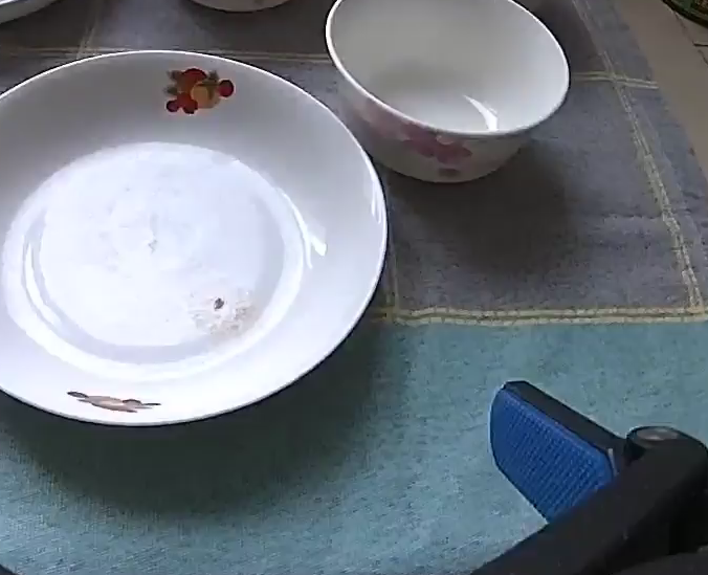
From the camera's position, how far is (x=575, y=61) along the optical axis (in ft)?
1.418

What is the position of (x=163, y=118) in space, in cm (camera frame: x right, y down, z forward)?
(-8.6, -7.6, 34.2)

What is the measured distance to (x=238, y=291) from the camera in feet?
0.998

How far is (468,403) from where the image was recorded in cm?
29.8

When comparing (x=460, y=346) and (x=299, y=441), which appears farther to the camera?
(x=460, y=346)

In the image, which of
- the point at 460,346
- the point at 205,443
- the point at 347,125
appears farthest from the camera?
the point at 347,125

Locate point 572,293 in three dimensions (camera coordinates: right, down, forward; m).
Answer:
(0.096, 0.004, 0.334)

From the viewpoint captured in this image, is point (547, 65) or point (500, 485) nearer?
point (500, 485)

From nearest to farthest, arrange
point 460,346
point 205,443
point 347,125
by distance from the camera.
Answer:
point 205,443, point 460,346, point 347,125

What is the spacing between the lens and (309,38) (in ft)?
1.340

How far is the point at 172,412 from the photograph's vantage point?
0.250 m

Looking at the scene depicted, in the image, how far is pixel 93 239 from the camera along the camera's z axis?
1.011 ft

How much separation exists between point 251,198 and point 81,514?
15.1cm

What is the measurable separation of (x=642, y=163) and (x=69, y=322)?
0.291 metres

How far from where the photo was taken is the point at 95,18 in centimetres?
39.5

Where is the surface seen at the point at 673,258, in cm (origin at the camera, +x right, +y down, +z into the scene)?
(15.5, -1.1, 35.4)

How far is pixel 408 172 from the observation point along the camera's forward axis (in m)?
0.338

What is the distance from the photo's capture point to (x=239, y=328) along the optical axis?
0.965 feet

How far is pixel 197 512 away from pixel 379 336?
9.9 centimetres

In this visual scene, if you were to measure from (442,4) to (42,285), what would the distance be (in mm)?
232

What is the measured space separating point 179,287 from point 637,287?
7.95 inches

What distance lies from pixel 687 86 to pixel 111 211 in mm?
345

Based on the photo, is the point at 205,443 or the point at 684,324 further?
the point at 684,324
